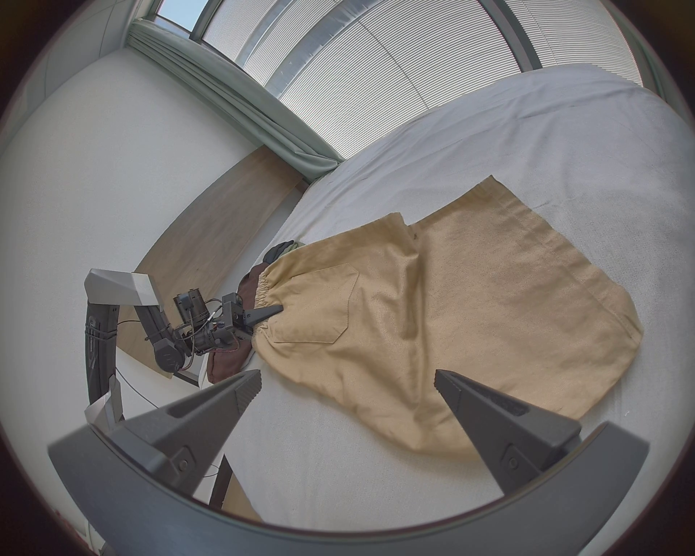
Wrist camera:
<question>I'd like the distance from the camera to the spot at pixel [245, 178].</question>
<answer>I'd estimate 100.8 centimeters.</answer>
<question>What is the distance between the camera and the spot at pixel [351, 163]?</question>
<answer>About 92.1 centimeters from the camera.</answer>
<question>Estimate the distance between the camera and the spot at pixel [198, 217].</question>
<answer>Maybe 80.0 centimeters.</answer>
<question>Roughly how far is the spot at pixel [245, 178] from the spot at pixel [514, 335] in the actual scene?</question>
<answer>It comes to 135.4 centimeters.</answer>
